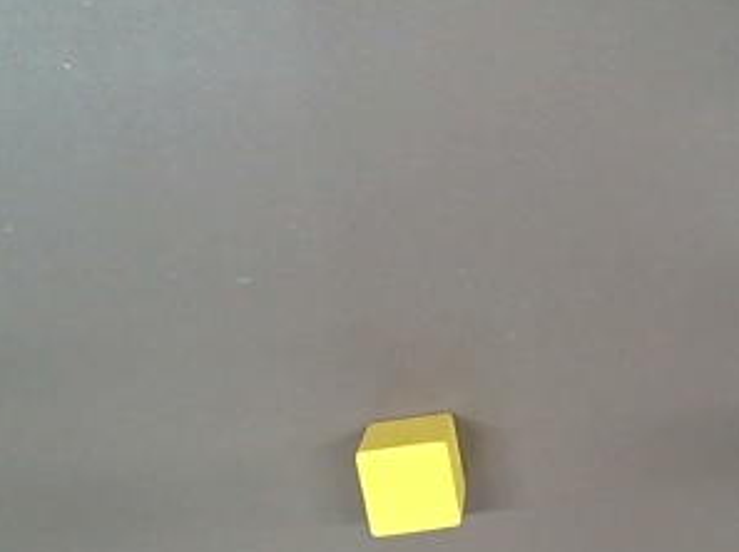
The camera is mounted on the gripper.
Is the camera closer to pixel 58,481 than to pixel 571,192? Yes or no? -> no
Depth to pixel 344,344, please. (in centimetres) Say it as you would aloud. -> fifty-five centimetres
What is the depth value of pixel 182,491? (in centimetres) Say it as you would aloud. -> fifty-eight centimetres
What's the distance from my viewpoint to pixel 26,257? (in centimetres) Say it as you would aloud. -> fifty-seven centimetres
